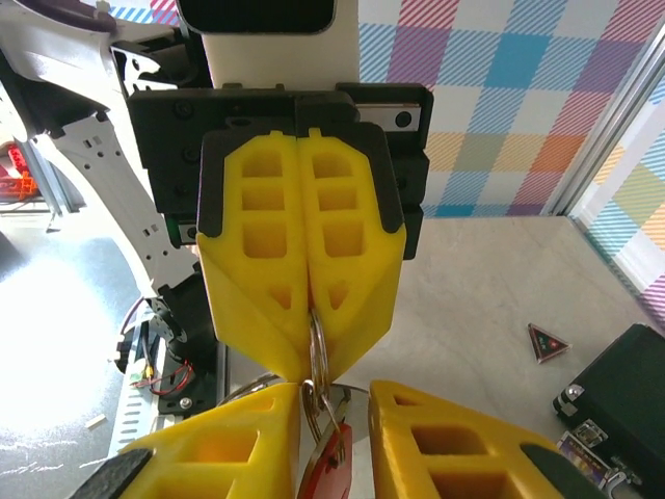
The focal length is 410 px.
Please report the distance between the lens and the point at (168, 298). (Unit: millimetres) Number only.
450
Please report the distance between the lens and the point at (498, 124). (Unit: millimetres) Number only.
759
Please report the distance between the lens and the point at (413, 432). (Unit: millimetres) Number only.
70
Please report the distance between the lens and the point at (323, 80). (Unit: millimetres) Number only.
140
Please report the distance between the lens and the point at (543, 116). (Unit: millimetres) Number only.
761
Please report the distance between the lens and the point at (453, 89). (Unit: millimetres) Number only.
692
